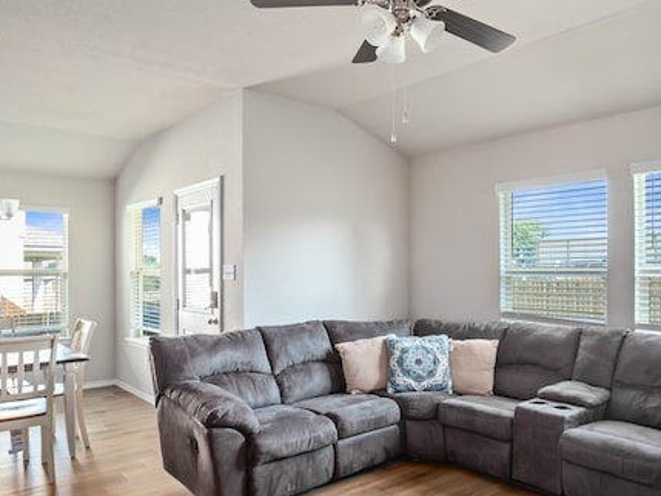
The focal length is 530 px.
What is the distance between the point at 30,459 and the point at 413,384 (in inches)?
113

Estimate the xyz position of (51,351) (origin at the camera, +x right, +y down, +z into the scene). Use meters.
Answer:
(-1.84, 0.69, 3.52)

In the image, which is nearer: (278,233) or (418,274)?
(278,233)

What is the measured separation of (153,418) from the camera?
193 inches

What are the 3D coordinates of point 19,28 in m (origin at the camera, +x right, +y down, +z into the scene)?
(-1.80, -1.27, 3.18)

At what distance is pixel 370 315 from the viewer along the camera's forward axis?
198 inches

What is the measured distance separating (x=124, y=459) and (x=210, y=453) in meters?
1.35

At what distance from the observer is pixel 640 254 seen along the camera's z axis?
3.76 m

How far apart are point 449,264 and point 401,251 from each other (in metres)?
0.53

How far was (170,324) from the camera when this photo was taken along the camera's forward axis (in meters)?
5.26

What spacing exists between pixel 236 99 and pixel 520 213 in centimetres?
255

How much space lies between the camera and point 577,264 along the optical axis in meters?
4.14

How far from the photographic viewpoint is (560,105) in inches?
156

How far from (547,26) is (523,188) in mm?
1511

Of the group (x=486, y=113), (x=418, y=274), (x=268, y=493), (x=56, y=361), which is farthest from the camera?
(x=418, y=274)

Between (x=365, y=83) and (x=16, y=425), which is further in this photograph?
(x=365, y=83)

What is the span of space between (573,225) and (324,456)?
8.57 ft

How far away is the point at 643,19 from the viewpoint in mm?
2994

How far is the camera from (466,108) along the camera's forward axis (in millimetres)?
4315

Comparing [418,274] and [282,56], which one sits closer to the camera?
[282,56]

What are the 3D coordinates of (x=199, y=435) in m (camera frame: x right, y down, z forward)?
(-0.74, 1.06, 2.98)

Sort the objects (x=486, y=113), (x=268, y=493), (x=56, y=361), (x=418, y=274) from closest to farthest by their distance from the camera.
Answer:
1. (x=268, y=493)
2. (x=56, y=361)
3. (x=486, y=113)
4. (x=418, y=274)

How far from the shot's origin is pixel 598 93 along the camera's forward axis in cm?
371
